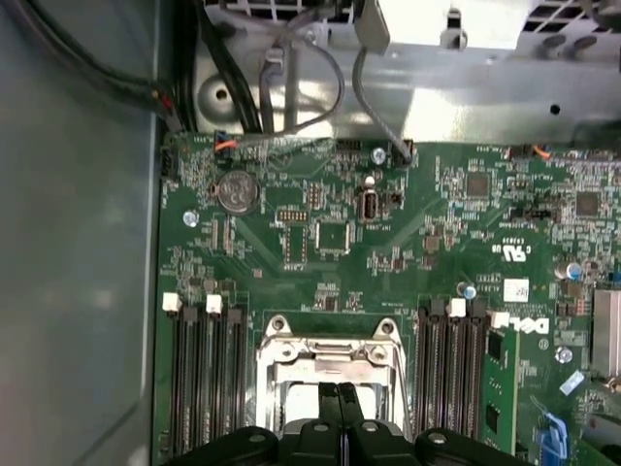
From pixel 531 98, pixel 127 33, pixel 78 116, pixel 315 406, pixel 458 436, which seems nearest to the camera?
pixel 458 436

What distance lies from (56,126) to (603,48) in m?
0.266

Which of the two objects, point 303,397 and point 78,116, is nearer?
point 78,116

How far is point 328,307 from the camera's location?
7.73 inches

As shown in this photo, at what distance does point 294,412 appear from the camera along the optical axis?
0.189m

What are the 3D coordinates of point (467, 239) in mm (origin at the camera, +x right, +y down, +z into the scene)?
(81, 1, 197)

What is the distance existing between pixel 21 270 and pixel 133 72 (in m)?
0.101

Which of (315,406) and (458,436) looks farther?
(315,406)

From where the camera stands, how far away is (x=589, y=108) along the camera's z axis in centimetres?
21.1

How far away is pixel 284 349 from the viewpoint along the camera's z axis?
19.0 cm

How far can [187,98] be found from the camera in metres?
0.209

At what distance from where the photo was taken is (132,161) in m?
0.170

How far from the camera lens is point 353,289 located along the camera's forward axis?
19.7cm

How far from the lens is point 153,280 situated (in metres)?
0.194

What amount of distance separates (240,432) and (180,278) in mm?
105

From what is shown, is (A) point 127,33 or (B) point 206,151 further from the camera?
(B) point 206,151

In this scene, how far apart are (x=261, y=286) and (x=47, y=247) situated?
0.100m

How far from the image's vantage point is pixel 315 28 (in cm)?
20.4

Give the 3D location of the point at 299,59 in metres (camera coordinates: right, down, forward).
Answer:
(-0.006, -0.098, 0.210)

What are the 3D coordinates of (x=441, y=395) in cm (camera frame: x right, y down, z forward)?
(6.7, 8.0, 19.4)

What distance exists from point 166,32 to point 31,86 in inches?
4.27

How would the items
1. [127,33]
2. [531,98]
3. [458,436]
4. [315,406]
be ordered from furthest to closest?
[531,98]
[315,406]
[127,33]
[458,436]

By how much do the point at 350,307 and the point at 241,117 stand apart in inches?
4.55
